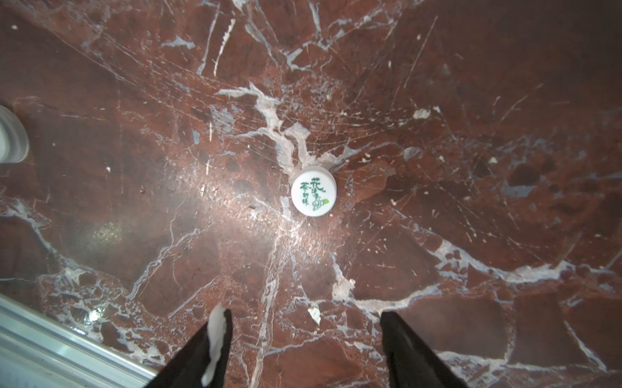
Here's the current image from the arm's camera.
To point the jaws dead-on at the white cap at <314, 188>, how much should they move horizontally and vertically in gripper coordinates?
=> 5 millimetres right; 30 millimetres up
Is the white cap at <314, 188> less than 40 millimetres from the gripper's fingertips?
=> no
